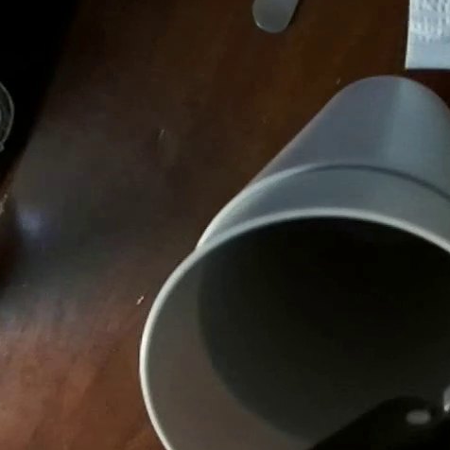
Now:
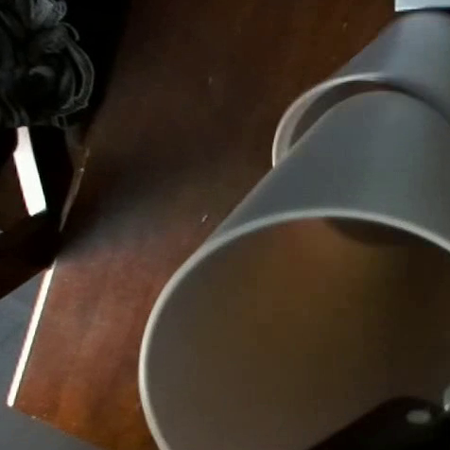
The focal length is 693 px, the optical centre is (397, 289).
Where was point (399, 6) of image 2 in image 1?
[410, 63]
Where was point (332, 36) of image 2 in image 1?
[320, 93]
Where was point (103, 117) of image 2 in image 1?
[24, 165]
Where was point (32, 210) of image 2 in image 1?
out of view
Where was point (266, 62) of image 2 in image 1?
[233, 117]
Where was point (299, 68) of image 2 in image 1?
[274, 128]
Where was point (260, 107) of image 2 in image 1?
[221, 171]
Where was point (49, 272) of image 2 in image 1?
out of view
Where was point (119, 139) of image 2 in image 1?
[42, 194]
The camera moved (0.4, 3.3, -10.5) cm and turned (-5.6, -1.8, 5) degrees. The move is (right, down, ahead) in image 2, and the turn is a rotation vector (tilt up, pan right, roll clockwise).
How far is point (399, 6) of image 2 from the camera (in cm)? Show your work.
In image 1: (410, 63)
Lens distortion: small
With the camera's turn undone = (410, 63) rotated by (5.6, 1.8, -5) degrees = (409, -16)
Shift in y = -16 - 6 = -22 px
Pixels from centre = -16 - 289 = -305 px
Depth = (focal length * move down - pixels from centre * move ahead) / shift = (693 * 3.3 - (-305) * (-10.5)) / (-22) = (2286.9 - 3202.5) / (-22) = -915.6 / (-22) = 41.6 cm
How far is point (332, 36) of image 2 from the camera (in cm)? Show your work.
In image 1: (320, 93)
Lens distortion: small
With the camera's turn undone = (320, 93) rotated by (5.6, 1.8, -5) degrees = (320, 25)
Shift in x = 320 - 332 = -12 px
Pixels from centre = 320 - 397 = -77 px
Depth = (focal length * move right - pixels from centre * move ahead) / shift = (693 * 0.4 - (-77) * (-10.5)) / (-12) = (277.2 - 808.5) / (-12) = -531.3 / (-12) = 44.3 cm
